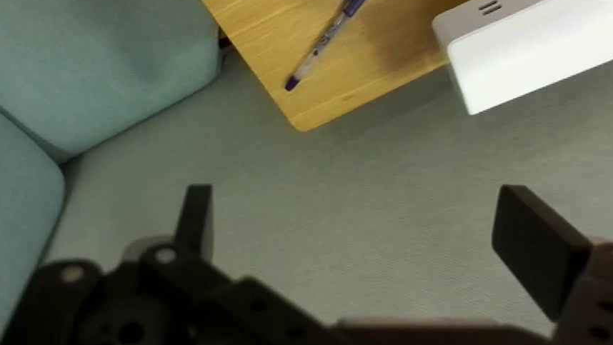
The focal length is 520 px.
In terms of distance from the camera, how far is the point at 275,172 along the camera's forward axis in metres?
0.64

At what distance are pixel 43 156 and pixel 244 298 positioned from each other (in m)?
0.86

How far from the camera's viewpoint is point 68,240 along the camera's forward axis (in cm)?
77.2

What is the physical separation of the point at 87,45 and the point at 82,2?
0.218ft

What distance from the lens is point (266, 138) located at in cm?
68.8

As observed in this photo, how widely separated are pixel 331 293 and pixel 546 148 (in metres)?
0.23

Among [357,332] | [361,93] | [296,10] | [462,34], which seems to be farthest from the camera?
[361,93]

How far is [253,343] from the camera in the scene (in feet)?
0.28

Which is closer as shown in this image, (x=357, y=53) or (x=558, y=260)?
(x=558, y=260)

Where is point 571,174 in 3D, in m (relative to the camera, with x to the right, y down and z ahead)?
(0.220, 0.001, 0.465)

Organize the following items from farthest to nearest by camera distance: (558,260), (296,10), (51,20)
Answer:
(51,20)
(296,10)
(558,260)

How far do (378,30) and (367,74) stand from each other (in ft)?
0.14

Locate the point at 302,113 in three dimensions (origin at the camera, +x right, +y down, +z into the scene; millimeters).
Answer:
(-4, -57, 505)

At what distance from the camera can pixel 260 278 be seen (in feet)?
1.82

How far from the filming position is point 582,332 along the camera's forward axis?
91mm

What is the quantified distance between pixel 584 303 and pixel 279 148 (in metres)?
0.57

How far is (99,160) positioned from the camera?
2.865 feet

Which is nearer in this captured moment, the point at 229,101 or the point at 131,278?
the point at 131,278

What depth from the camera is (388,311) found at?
0.47 metres

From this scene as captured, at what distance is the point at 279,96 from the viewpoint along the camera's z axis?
48.9 centimetres

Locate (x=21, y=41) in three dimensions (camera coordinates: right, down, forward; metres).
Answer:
(-0.410, -0.189, 0.710)

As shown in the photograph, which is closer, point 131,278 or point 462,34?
point 131,278

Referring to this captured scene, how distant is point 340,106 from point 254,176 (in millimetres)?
191
